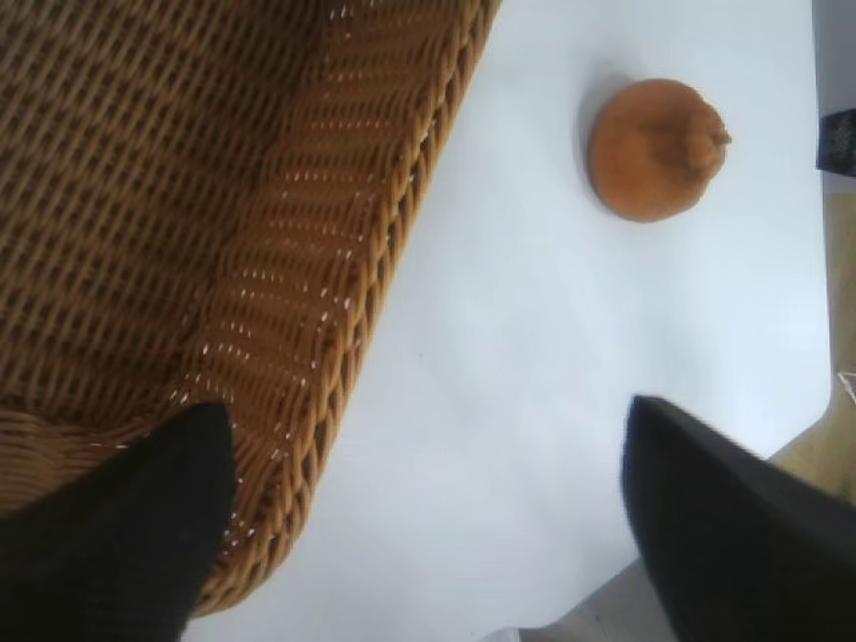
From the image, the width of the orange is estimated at 81 mm.
